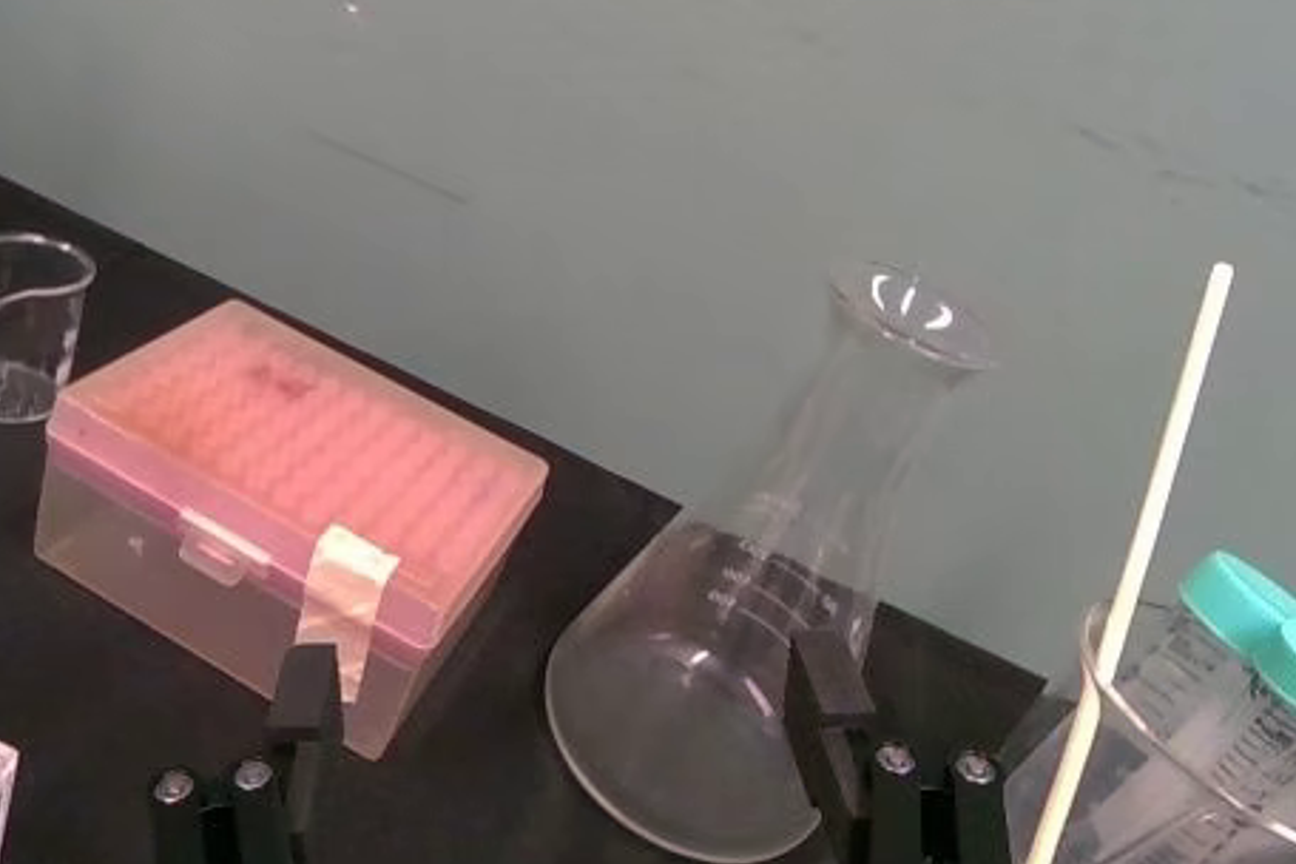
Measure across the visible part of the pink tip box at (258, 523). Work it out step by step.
Real size ≈ 9.3 cm
Edges: (188, 650), (349, 359)
Size in the image = √((349 − 188)² + (650 − 359)²) = 333 px
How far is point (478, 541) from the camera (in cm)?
29.5
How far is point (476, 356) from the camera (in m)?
0.741
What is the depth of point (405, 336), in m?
0.754
